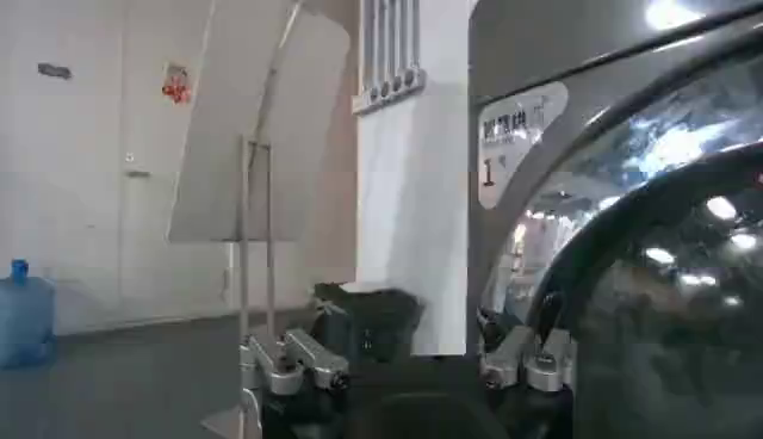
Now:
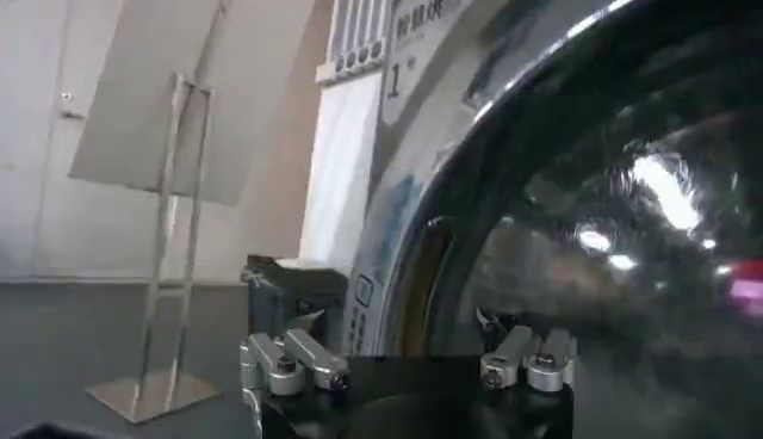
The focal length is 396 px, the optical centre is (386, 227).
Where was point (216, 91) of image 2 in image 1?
[274, 144]
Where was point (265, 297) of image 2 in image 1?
[338, 323]
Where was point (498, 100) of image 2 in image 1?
[596, 214]
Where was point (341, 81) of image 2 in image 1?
[377, 109]
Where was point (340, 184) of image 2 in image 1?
[388, 205]
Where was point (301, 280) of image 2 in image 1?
[367, 303]
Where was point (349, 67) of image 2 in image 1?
[384, 96]
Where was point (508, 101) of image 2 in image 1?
[603, 214]
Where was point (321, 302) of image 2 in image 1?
[392, 321]
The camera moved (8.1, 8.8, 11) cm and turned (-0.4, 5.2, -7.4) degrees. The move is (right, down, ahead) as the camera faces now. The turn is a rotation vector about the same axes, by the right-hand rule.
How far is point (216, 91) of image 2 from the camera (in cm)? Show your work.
In image 1: (274, 144)
Lens distortion: small
Corrected for the turn = (274, 144) rotated by (0.4, -5.2, 7.4) degrees = (246, 122)
Shift in y = 122 - 91 = 31 px
Pixels from centre = 122 - 227 = -105 px
Depth = (focal length · move down - pixels from centre · move ahead) / shift = (396 · 8.8 - (-105) · 11) / 31 = (3484.8 - (-1155)) / 31 = 4639.8 / 31 = 149.7 cm
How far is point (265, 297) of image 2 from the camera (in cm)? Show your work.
In image 1: (338, 323)
Lens distortion: small
Corrected for the turn = (338, 323) rotated by (0.4, -5.2, 7.4) degrees = (289, 312)
Shift in x = 289 - 265 = 24 px
Pixels from centre = 289 - 386 = -97 px
Depth = (focal length · move right - pixels from centre · move ahead) / shift = (396 · 8.1 - (-97) · 11) / 24 = (3207.6 - (-1067)) / 24 = 4274.6 / 24 = 178.1 cm
